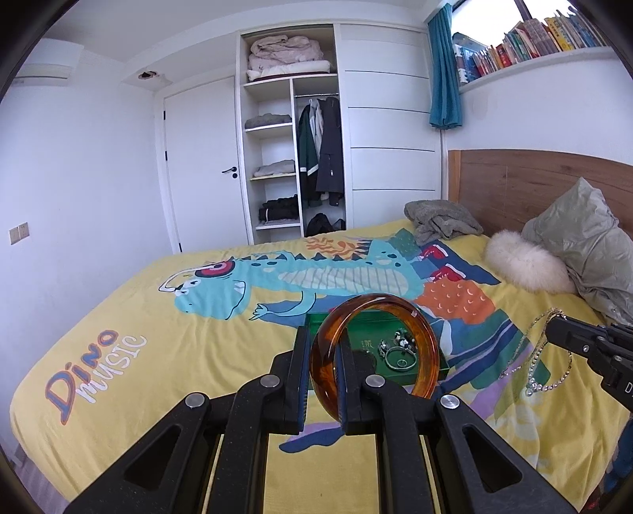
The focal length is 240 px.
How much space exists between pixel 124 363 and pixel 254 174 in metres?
1.586

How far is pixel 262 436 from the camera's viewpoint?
5.7 centimetres

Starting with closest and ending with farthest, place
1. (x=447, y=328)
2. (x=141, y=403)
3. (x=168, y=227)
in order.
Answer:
(x=141, y=403)
(x=447, y=328)
(x=168, y=227)

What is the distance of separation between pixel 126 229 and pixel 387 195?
2.209 m

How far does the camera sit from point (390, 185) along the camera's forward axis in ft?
5.264

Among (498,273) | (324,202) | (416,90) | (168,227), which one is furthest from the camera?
(168,227)

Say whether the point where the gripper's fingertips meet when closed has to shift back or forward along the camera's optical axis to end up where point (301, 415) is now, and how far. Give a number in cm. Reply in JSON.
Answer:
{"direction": "back", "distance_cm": 6.0}

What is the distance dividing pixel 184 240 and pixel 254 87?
1.731m

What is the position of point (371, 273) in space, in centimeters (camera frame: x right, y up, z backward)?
(17.8, -1.4, -85.8)

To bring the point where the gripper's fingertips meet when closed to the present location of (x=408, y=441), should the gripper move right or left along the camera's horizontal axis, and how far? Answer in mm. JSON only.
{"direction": "right", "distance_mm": 24}

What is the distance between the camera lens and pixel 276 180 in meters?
2.058

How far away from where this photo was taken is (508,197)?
0.839 m

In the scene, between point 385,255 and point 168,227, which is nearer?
point 385,255

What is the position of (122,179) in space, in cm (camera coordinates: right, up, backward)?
(-177.0, 79.6, -150.8)

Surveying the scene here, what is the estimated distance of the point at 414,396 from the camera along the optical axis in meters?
0.073

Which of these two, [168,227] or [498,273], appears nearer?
[498,273]

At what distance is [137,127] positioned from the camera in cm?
154.6

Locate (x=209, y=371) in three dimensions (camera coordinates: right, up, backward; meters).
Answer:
(-0.250, -0.226, -0.465)

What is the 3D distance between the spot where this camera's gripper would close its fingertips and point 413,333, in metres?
0.055

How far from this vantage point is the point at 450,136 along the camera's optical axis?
1.335m

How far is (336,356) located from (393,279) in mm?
748

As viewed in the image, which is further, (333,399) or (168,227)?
(168,227)

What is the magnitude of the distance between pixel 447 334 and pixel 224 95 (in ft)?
8.263

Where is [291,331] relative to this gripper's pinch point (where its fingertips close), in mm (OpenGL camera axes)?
(-75, -120, -462)

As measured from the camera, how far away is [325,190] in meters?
1.645

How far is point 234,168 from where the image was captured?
2.062 m

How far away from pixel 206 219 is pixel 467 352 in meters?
2.452
